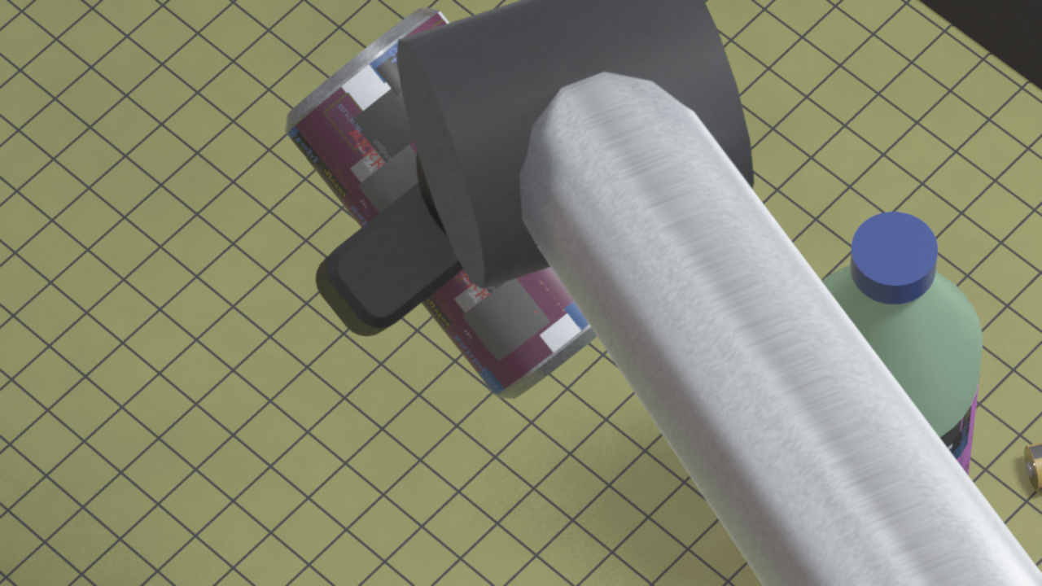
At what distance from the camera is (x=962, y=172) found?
1.881m

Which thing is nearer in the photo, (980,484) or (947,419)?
(947,419)

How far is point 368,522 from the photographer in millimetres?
1808

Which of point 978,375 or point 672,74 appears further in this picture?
point 978,375

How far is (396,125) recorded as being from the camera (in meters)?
1.536

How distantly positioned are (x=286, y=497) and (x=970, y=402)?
28.9cm

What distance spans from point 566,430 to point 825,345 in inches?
27.66

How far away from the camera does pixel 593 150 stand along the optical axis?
1212 mm

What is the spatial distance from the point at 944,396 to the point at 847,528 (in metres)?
0.593

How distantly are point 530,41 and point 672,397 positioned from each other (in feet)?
0.463

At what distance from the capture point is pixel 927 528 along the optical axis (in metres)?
1.060

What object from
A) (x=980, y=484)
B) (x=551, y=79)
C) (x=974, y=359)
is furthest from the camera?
(x=980, y=484)

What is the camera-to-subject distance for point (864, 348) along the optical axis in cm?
113.8

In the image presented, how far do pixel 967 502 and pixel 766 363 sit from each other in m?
0.072

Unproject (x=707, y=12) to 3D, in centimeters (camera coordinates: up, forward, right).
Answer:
(7.5, 124.7, 5.0)

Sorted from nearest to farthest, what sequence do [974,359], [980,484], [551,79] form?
[551,79], [974,359], [980,484]

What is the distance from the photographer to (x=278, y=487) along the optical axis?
181.7 cm

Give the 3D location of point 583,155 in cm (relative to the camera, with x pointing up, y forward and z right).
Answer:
(3.6, 121.4, 1.6)

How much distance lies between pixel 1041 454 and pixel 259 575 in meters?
0.304

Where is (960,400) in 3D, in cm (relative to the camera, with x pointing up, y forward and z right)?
(-3.8, 166.6, 15.7)

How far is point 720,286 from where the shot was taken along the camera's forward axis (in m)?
1.151

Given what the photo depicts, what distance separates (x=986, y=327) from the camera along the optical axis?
6.051 ft
